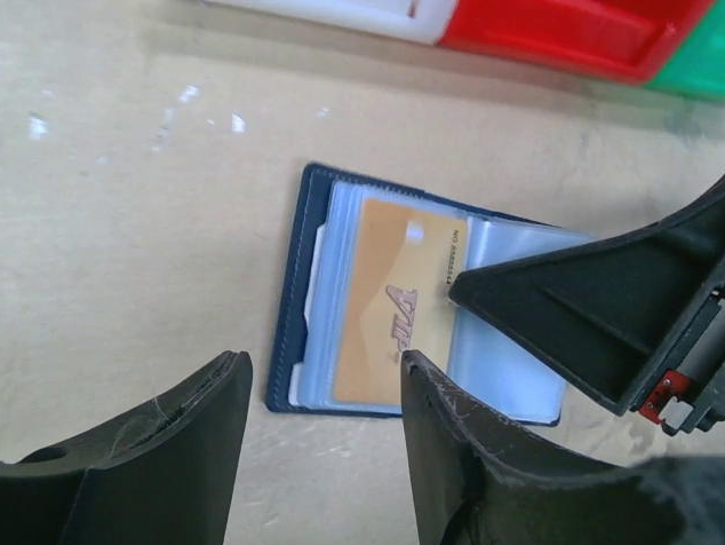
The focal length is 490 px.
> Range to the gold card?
Roughly 21.2 centimetres from the viewpoint.
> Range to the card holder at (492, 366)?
Roughly 23.7 centimetres from the viewpoint.
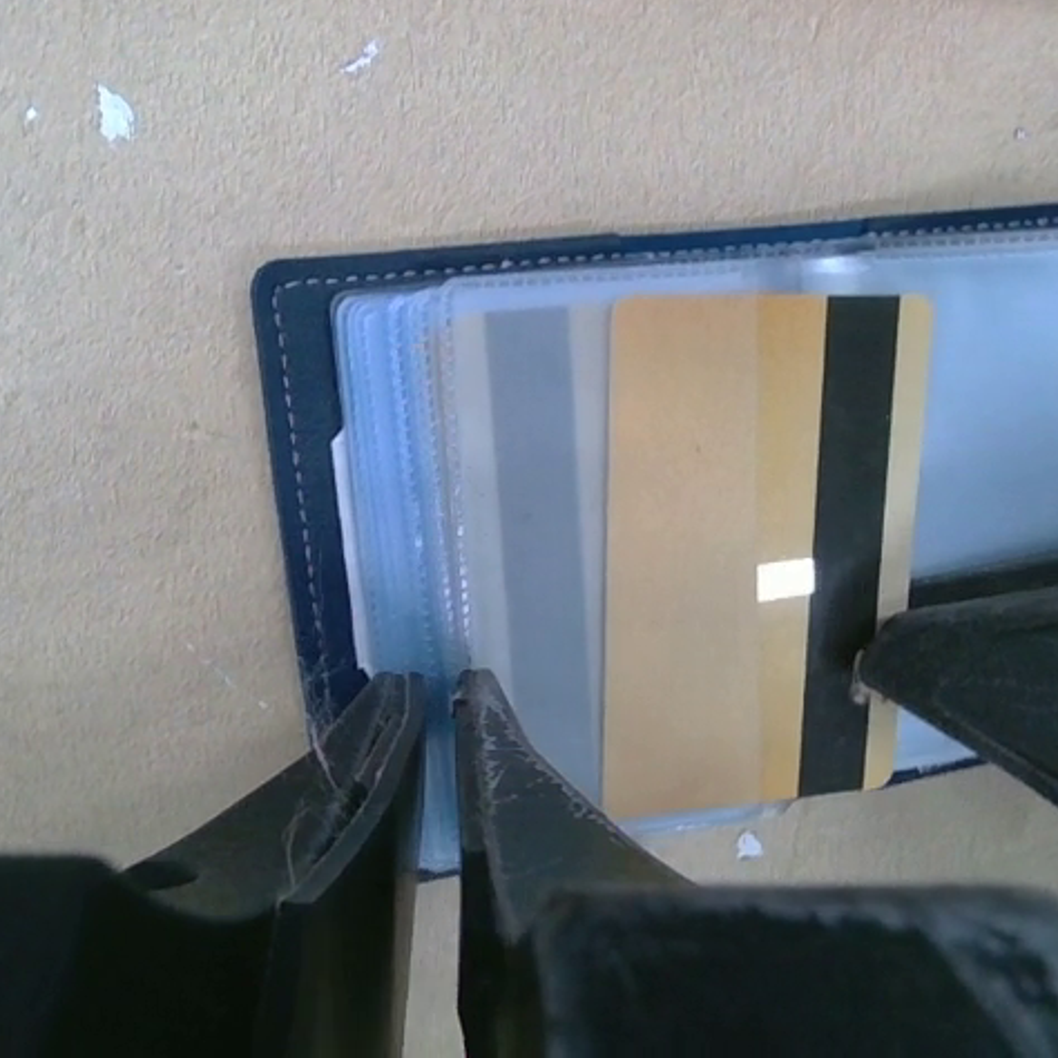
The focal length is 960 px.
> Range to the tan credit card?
Roughly 14.8 centimetres from the viewpoint.
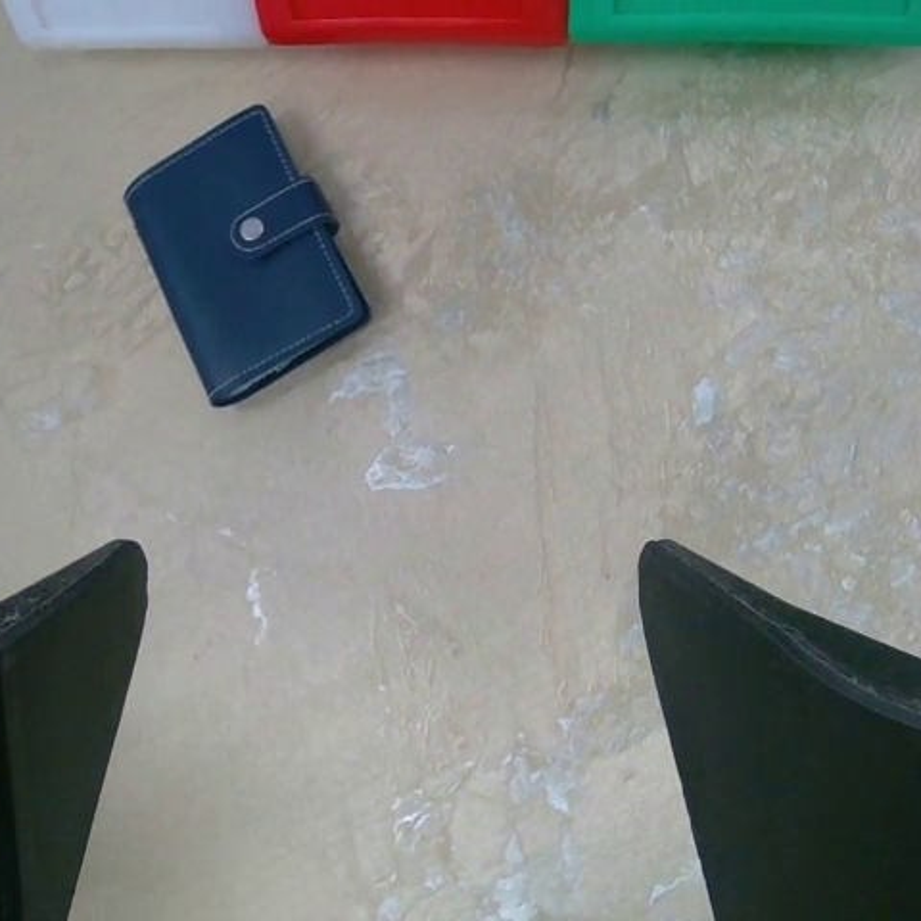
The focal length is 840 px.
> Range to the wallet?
Roughly 33.6 centimetres from the viewpoint.
